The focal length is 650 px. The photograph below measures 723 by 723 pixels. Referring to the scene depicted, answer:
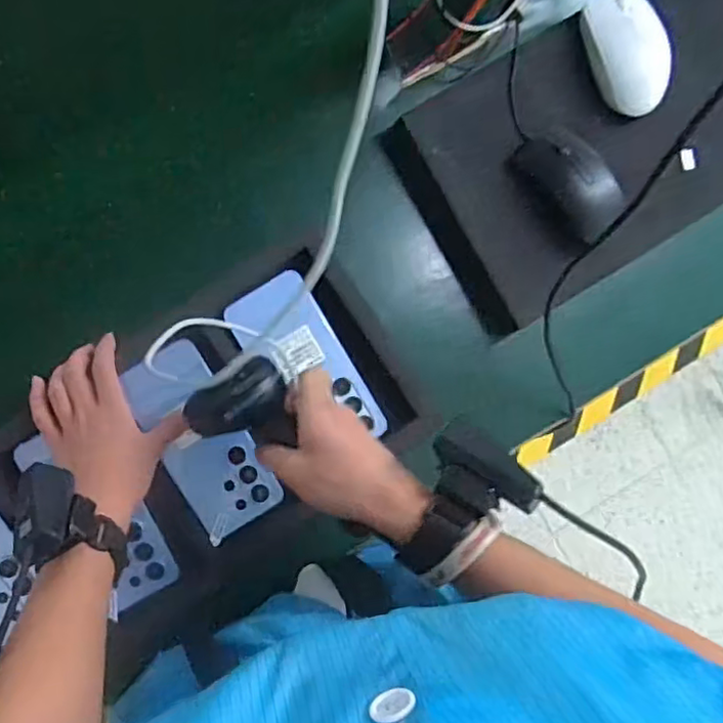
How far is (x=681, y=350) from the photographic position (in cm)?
146.9

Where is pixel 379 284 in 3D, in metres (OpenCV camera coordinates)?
(0.015, -0.078, 0.710)

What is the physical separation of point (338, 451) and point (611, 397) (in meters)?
1.136

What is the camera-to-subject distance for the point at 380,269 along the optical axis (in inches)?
27.66

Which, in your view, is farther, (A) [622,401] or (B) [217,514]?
(A) [622,401]

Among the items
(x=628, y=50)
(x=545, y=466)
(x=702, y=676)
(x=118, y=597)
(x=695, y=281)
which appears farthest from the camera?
(x=545, y=466)

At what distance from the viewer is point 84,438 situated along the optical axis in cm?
48.4

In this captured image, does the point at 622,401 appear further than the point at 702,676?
Yes

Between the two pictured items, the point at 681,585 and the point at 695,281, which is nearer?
the point at 695,281

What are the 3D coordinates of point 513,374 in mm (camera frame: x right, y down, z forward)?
(142, 15, 661)

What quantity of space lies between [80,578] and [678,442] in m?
1.368

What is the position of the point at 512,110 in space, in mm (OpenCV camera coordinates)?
(126, -216, 633)

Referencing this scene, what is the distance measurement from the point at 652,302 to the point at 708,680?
46.2 centimetres

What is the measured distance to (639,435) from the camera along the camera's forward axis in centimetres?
146.3

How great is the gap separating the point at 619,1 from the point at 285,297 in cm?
38.0

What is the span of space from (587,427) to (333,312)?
39.50 inches

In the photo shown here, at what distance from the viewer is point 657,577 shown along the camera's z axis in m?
1.427

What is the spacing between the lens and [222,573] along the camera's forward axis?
553 millimetres

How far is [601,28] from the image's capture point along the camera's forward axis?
0.637 meters

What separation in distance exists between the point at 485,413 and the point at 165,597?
0.370m

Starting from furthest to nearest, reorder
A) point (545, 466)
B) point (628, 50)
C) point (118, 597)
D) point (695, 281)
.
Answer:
point (545, 466) → point (695, 281) → point (628, 50) → point (118, 597)

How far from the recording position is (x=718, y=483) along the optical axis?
1475 mm

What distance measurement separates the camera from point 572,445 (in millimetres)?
1428
